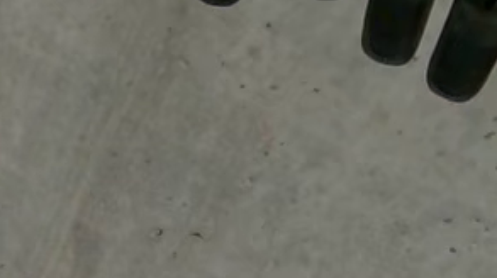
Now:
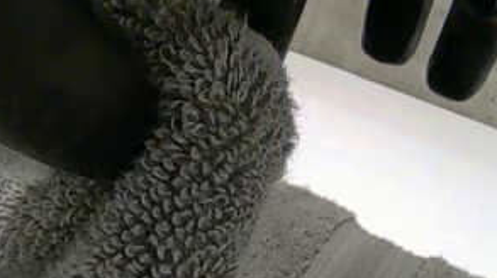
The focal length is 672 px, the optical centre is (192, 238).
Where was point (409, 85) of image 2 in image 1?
out of view
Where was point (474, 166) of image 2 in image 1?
out of view
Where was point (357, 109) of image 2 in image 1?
out of view
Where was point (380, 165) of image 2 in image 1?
out of view
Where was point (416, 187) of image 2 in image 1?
out of view
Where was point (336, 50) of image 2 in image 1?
out of view
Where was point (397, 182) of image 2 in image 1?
out of view
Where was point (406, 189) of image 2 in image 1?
out of view
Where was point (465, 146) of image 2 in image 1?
out of view
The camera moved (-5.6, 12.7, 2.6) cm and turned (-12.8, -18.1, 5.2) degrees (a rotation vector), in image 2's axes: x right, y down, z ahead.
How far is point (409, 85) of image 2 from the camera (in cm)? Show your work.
Same point in image 1: out of view, so can't triangulate
Estimated depth ≈ 67.2 cm
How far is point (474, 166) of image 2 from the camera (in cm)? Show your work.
Same point in image 1: out of view, so can't triangulate
Estimated depth ≈ 55.6 cm
